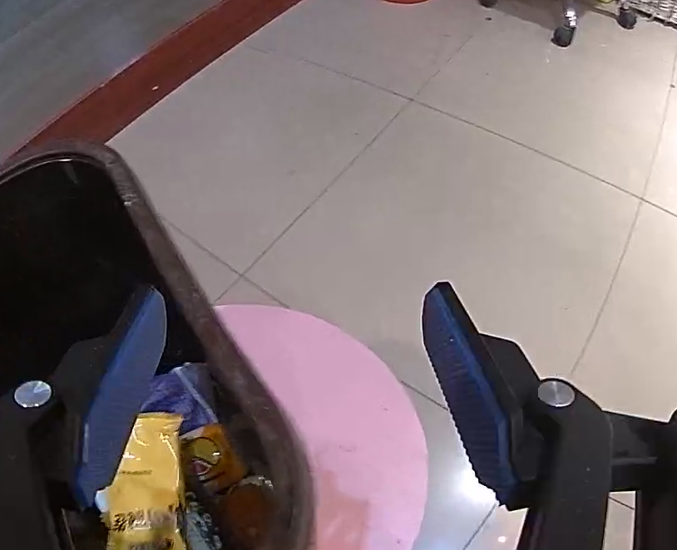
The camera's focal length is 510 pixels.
Measured from the camera, the spot at 228,179 is 107.6 centimeters away.
The camera is separated from the spot at 165,3 by 129.5 centimeters.
Between the spot at 555,213 and the spot at 644,331, the object deeper in the scene is the spot at 555,213.
The distance separating the spot at 555,213 and the spot at 644,331 is roughly 29.8 centimeters.
